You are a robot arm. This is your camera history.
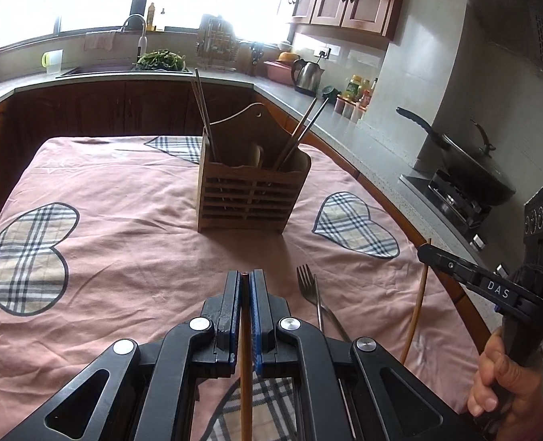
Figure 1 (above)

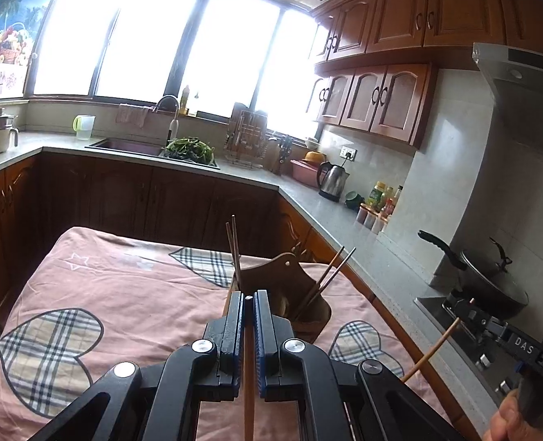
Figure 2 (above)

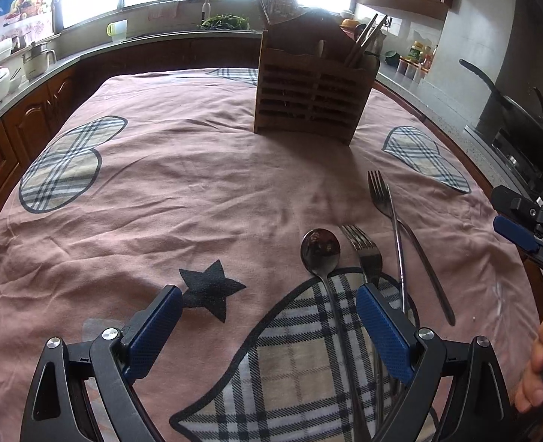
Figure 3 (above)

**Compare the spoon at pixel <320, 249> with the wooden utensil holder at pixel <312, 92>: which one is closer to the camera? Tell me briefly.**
The spoon, it seems.

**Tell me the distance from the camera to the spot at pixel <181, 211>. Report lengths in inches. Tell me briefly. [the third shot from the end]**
That's 14.9 inches.

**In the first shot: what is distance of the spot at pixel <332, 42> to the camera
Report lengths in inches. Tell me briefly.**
Maybe 53.6 inches.

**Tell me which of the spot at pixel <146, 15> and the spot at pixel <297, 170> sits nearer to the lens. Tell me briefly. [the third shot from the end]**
The spot at pixel <297, 170> is closest.

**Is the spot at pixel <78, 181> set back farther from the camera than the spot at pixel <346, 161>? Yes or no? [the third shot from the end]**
no

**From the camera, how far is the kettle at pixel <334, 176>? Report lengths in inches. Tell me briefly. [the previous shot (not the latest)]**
Maybe 61.6 inches.

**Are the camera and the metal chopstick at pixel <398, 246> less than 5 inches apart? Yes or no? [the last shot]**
no

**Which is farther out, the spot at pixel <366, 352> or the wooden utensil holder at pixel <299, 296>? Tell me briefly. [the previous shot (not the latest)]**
It would be the spot at pixel <366, 352>.

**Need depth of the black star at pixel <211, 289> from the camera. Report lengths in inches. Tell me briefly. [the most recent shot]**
5.8 inches.

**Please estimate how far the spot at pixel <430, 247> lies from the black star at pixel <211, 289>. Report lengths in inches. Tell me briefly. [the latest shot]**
Roughly 8.5 inches in a straight line.

